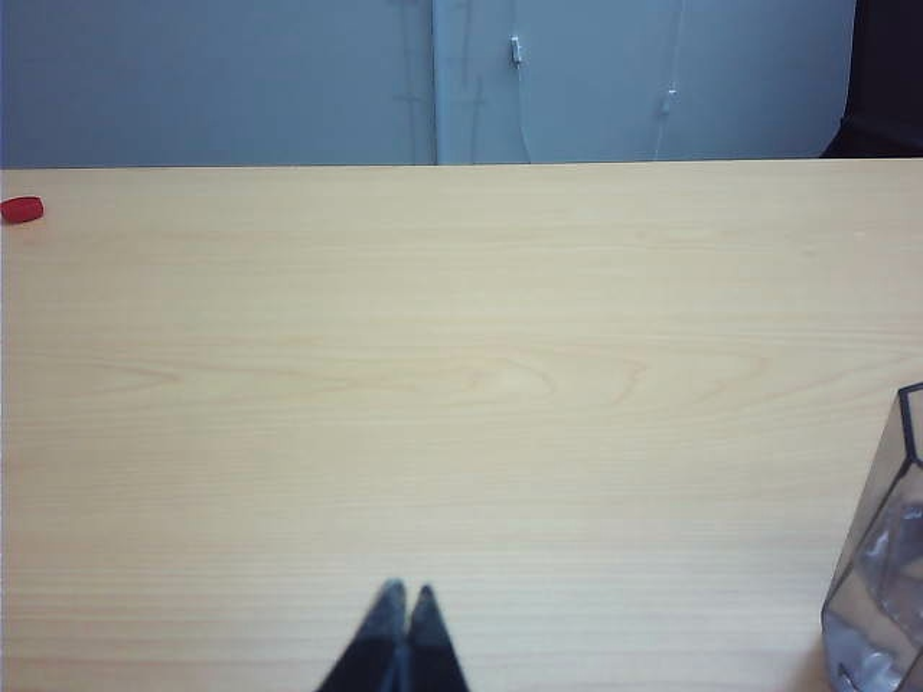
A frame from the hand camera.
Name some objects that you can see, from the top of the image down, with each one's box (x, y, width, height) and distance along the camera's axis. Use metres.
1. red bottle cap: [0, 196, 43, 27]; 0.564 m
2. clear glass container: [822, 383, 101, 309]; 0.188 m

